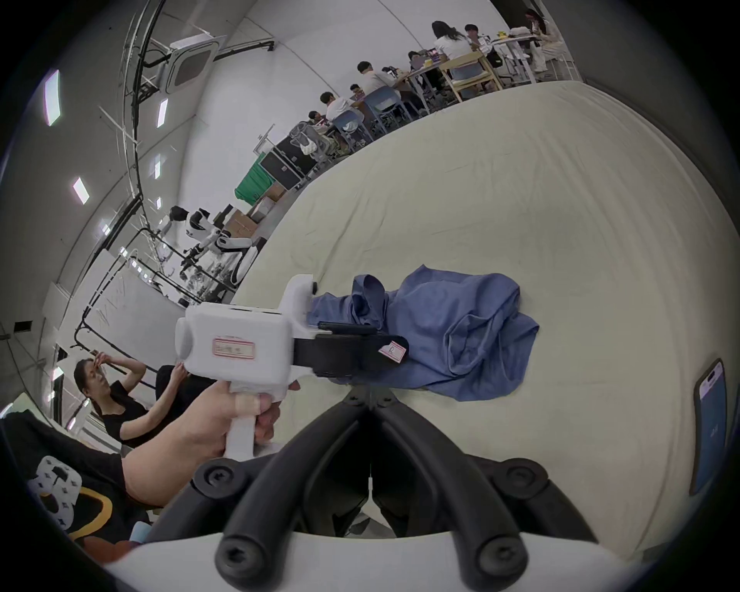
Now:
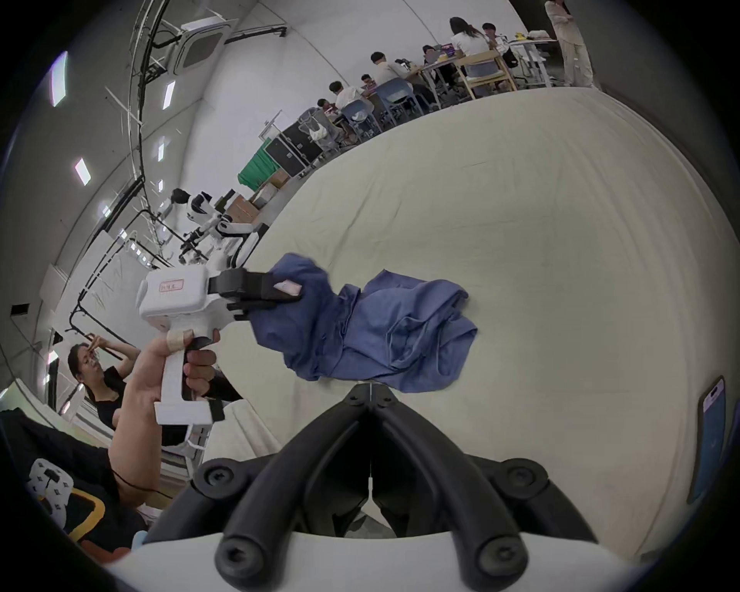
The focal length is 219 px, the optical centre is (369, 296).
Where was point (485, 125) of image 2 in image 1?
[467, 128]
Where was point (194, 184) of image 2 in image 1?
[191, 201]
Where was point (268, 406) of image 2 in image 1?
hidden
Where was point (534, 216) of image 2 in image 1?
[512, 214]
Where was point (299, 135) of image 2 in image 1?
[292, 149]
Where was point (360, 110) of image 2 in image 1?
[351, 120]
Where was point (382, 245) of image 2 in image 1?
[370, 254]
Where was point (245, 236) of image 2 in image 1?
[244, 250]
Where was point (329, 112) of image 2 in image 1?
[321, 124]
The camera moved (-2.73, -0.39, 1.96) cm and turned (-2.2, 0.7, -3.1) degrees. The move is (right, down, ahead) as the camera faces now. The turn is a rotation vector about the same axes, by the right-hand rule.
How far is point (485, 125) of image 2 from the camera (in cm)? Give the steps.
In image 1: (467, 128)
Lens distortion: too large to triangulate
Depth ≈ 51.4 cm
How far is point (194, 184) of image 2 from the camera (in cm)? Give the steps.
In image 1: (191, 201)
Lens distortion: too large to triangulate
Depth ≈ 640.6 cm
